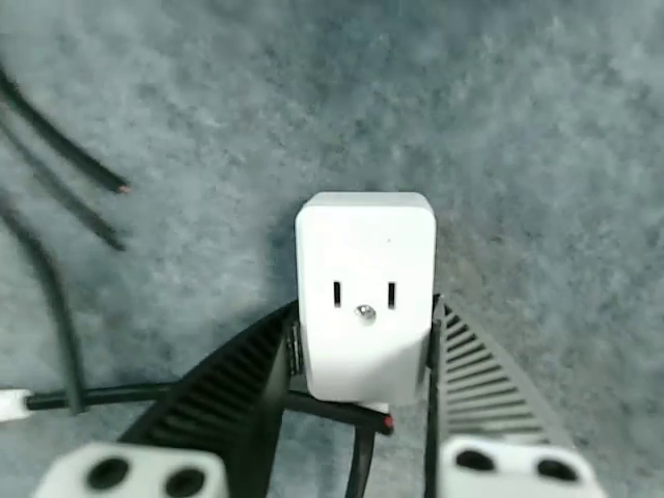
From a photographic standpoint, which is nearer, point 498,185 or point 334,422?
point 498,185

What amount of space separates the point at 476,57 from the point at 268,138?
53 millimetres

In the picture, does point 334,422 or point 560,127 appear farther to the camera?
point 334,422

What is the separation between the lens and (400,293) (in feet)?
0.358

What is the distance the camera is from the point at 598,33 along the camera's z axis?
10.3 cm

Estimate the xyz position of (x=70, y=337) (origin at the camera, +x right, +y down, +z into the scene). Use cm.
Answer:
(-8.2, 2.8, 14.9)

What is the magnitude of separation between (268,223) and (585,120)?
3.21 inches

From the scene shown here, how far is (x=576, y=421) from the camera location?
0.131m

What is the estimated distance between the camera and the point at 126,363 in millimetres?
149

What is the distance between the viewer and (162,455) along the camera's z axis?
75 millimetres

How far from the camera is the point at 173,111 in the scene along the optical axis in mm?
121

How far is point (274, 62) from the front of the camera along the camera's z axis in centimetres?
11.4

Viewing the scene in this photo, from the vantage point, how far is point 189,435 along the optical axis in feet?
0.273

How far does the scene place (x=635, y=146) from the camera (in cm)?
10.9

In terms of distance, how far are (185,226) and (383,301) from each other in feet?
0.197

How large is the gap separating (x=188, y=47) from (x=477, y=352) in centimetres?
9.9

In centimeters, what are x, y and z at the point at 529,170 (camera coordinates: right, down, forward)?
(4.8, -1.9, 11.4)

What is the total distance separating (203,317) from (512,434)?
3.60 inches

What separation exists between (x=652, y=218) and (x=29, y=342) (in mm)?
183

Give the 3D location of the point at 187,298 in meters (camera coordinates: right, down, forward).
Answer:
(-0.042, 0.014, 0.138)

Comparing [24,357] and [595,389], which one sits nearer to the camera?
[595,389]
